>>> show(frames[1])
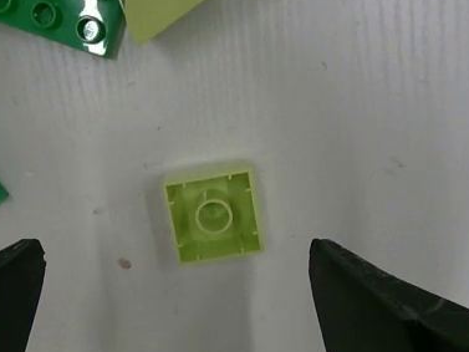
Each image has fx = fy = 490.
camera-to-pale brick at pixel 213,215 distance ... 177 millimetres.
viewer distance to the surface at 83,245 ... 192 millimetres.
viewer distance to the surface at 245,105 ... 184 millimetres.
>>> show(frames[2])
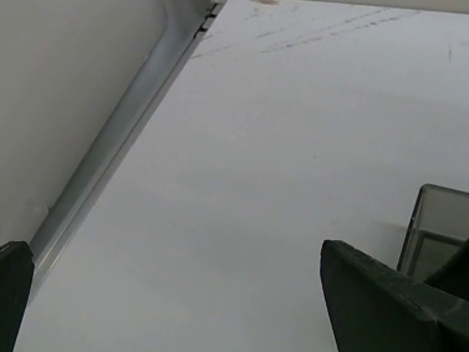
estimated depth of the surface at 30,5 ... 506 millimetres.
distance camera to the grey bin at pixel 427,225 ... 421 millimetres.
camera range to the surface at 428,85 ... 522 millimetres.
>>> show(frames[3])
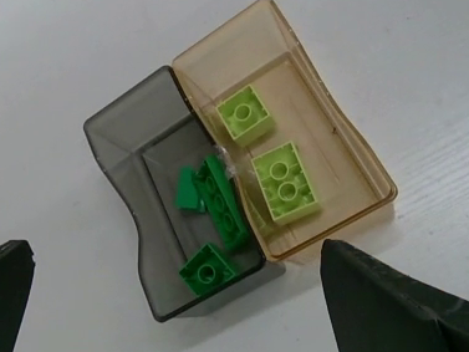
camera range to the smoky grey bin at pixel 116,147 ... 381 millimetres.
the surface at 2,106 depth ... 484 millimetres.
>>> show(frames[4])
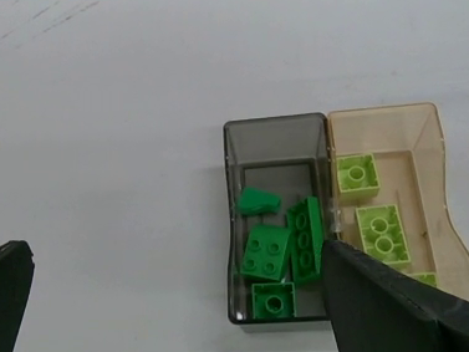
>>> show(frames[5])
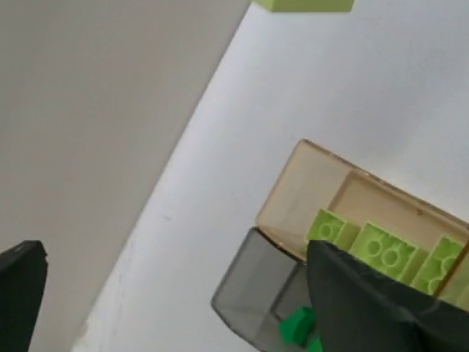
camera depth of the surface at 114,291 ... 673 millimetres.
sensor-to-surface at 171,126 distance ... 647 millimetres.
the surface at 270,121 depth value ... 530 millimetres.
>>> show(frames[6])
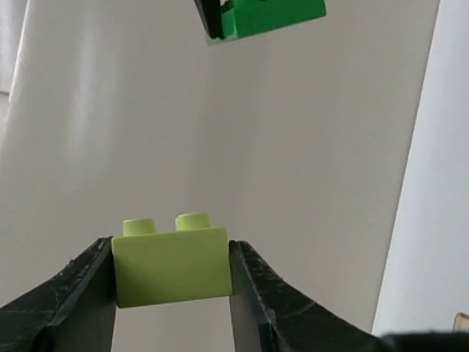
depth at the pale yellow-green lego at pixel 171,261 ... 132 millimetres.
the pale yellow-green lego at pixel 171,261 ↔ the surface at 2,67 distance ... 632 millimetres.
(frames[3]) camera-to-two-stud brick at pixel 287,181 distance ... 330 millimetres.
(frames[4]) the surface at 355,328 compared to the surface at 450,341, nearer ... The surface at 450,341.
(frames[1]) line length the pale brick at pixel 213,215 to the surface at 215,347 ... 65 millimetres.
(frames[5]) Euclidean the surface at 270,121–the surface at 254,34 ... 135 millimetres.
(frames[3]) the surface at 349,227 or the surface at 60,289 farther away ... The surface at 60,289.
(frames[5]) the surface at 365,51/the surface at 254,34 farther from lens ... The surface at 254,34.
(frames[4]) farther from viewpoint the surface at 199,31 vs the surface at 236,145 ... The surface at 199,31.
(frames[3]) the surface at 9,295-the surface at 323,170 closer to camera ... The surface at 9,295.
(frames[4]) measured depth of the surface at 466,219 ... 402 millimetres.
